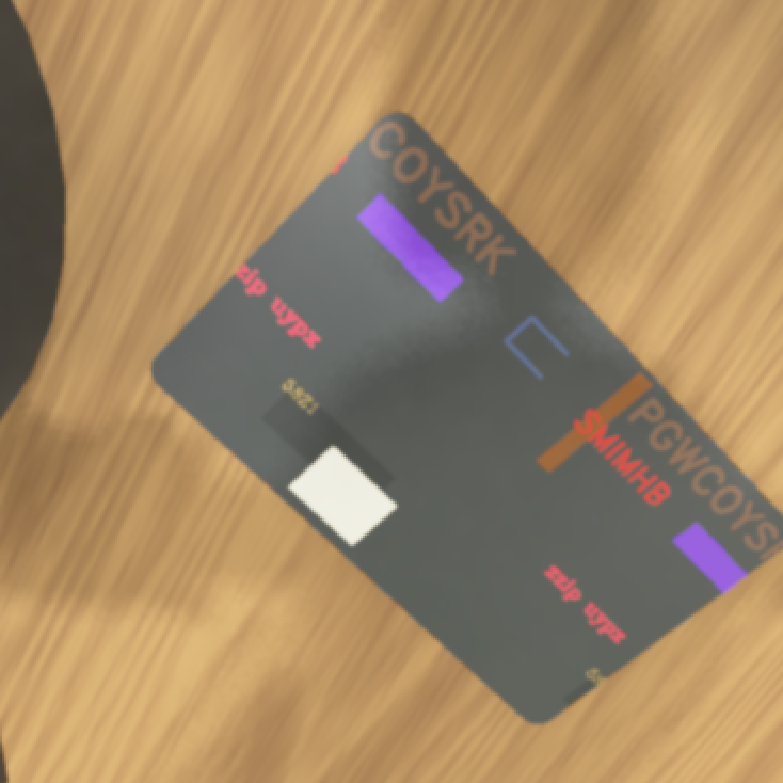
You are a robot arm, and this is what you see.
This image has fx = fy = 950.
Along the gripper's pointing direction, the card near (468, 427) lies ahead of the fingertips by 5.6 centimetres.
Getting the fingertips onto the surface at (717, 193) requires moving 3.1 centimetres to the right, 4.0 centimetres up and 5.6 centimetres forward.
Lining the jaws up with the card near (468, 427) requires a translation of 0.3 centimetres to the left and 0.7 centimetres up.
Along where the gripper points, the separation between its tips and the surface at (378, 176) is 5.6 centimetres.
